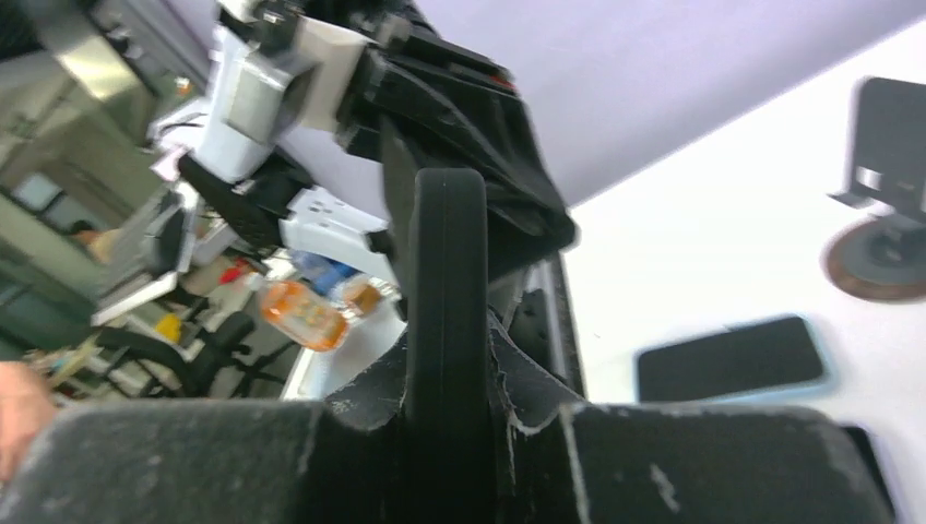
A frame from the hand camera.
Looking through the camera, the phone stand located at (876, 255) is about 15.2 inches away.
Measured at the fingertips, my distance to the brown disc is 15.8 inches.
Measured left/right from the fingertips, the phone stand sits 13.6 inches right.
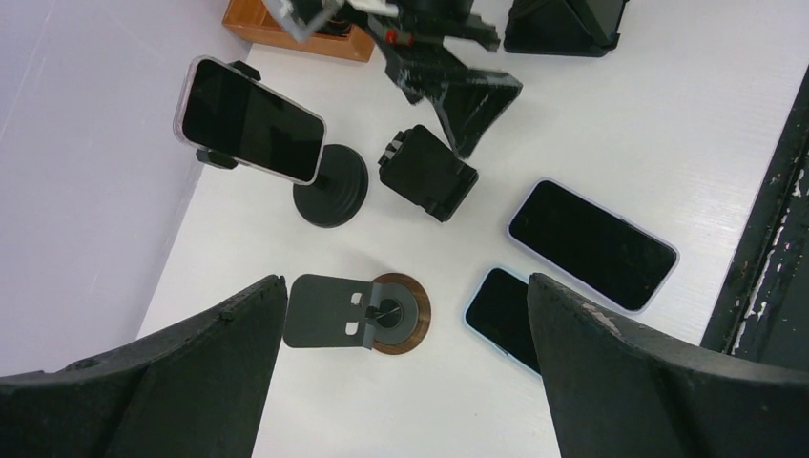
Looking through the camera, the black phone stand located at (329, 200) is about 21.0 inches away.
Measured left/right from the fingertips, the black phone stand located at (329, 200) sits 4.0 inches left.
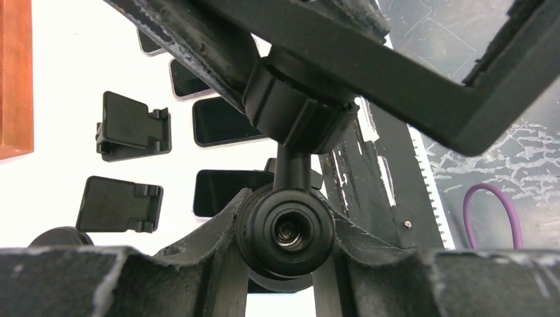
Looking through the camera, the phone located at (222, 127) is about 17.1 inches away.
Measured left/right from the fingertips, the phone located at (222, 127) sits 3.6 inches left.
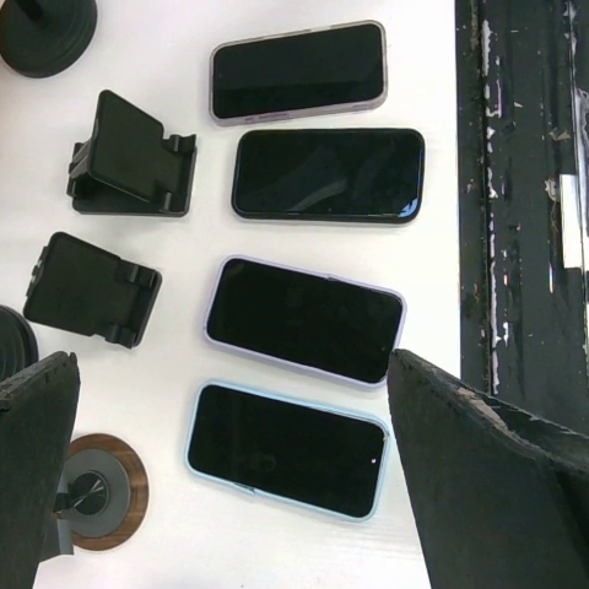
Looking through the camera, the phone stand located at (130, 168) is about 16.2 inches away.
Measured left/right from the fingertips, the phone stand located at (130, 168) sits 3.1 inches left.
